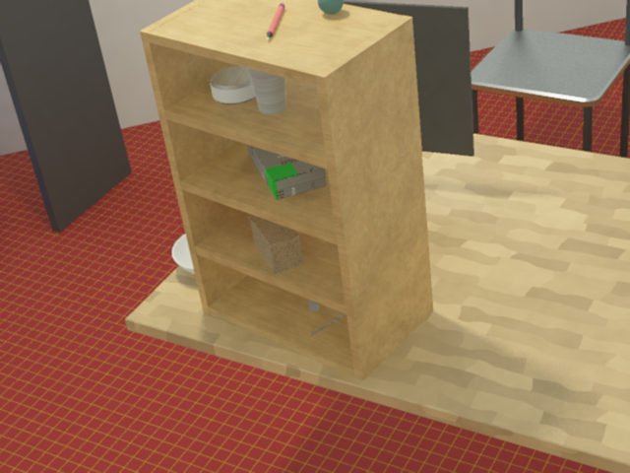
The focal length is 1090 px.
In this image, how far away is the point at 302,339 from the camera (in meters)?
2.019

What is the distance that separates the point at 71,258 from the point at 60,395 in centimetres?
69.8

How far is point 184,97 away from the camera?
1917 mm

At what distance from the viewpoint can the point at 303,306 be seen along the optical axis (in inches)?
82.59

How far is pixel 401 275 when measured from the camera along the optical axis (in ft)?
6.343

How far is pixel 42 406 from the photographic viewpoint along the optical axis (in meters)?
3.130

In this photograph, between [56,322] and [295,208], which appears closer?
[295,208]

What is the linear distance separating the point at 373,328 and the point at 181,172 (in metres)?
0.443

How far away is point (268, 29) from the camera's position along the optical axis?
1.760 meters

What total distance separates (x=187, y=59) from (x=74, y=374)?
1589mm

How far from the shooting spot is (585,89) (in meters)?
3.333

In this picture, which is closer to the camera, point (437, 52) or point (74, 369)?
point (437, 52)

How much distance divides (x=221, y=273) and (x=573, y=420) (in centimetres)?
73.4

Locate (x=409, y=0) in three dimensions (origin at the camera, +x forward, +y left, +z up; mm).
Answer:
(4476, -385, 966)

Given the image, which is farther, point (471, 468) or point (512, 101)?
point (512, 101)

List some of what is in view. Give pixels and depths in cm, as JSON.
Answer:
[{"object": "pen", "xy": [276, 21], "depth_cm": 175.8}, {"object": "box", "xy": [277, 243], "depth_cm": 191.9}]

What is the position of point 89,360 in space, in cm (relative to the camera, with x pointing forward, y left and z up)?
(327.7, 67.8, -37.1)

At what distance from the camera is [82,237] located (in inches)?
150.92
